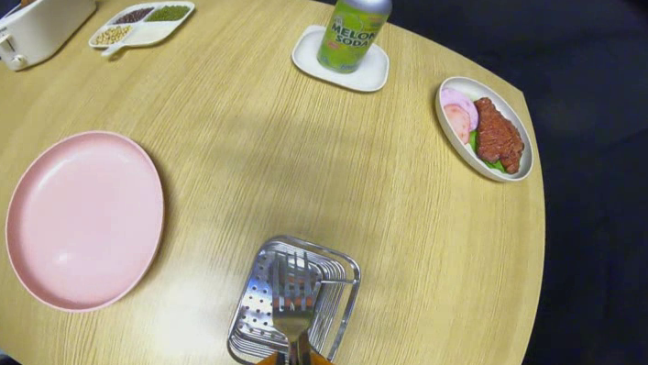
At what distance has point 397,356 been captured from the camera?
0.836 ft

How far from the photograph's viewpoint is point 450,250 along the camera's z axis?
1.055 feet

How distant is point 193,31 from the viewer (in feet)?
1.246

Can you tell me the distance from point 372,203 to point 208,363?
0.826 ft

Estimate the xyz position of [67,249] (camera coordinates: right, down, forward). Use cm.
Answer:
(-26.2, 6.4, 21.7)

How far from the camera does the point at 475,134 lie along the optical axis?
400 mm

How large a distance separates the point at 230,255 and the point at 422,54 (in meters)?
0.482

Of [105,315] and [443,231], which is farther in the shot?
[443,231]

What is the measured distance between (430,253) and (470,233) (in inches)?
2.83

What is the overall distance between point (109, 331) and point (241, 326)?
0.137m

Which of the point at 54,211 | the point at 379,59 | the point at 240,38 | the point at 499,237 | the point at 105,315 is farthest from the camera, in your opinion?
the point at 379,59

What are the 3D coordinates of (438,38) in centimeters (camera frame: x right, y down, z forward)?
(26.5, -38.9, 57.9)

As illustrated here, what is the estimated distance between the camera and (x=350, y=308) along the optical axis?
26.6cm

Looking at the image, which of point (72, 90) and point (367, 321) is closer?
point (367, 321)

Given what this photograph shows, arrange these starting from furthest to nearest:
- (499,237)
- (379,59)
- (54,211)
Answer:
(379,59)
(499,237)
(54,211)

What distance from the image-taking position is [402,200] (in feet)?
1.093

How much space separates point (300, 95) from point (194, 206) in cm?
19.9

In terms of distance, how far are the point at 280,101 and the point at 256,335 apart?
295 millimetres

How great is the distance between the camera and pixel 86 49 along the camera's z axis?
1.078 ft

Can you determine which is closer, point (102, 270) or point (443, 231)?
point (102, 270)

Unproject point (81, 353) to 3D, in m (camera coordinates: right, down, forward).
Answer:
(-0.242, 0.182, 0.175)

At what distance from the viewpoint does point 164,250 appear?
0.821ft

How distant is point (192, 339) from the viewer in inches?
8.62
